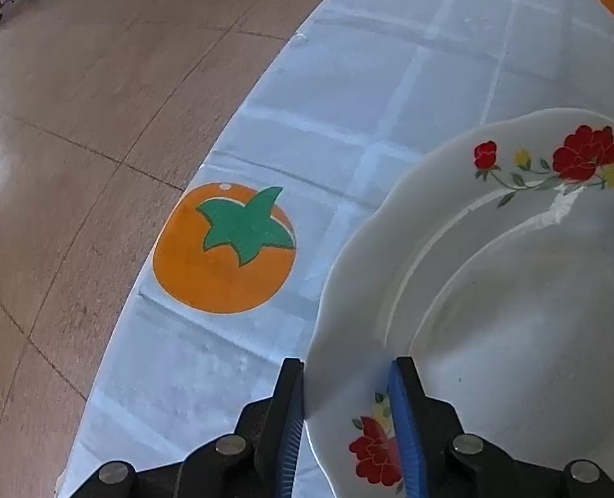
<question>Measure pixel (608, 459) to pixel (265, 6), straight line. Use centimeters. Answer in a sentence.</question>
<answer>A straight line from pixel (608, 459) to pixel (265, 6) would be 199.5cm long.</answer>
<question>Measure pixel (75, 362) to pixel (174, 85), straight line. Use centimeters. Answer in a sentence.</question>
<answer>A straight line from pixel (75, 362) to pixel (174, 85) would be 116.0cm long.</answer>
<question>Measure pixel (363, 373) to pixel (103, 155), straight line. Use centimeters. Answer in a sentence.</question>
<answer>A straight line from pixel (363, 373) to pixel (103, 155) would be 165.1cm long.</answer>
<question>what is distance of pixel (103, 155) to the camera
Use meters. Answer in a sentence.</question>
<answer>In camera coordinates, pixel (103, 155) has a depth of 1.451m.</answer>
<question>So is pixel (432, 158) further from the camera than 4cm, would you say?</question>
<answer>yep</answer>
